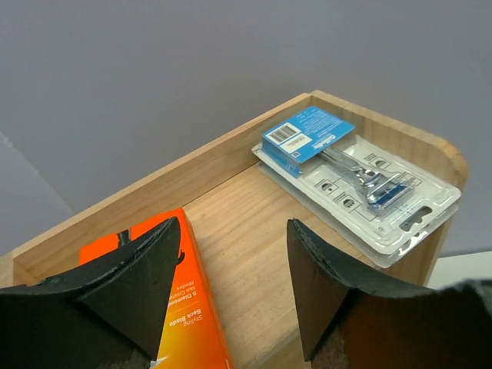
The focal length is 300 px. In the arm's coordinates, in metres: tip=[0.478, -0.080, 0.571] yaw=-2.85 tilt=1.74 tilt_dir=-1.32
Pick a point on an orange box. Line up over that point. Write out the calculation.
Orange box: at (194, 344)
Where the gripper would land: (271, 335)
Offset right in the picture ~ -0.043 m
Offset up in the picture ~ -0.023 m
Picture right, in the arm's axes = (cos(yaw), sin(yaw)) = (cos(-2.85), sin(-2.85)) = (-0.958, -0.287)
Picture up, in the arm's axes = (-sin(yaw), cos(yaw)) = (0.287, -0.958)
Move = offset right * picture right + offset up * picture up = -0.043 * (-0.958, -0.287) + (-0.023) * (0.287, -0.958) = (0.035, 0.034) m
Goal = tip + move = (0.478, -0.080) + (0.035, 0.034) = (0.513, -0.046) m
Distance to move = sqrt(0.035**2 + 0.034**2) = 0.049 m
Lined up to begin with (within 0.02 m)? 0.049 >= 0.02, so no
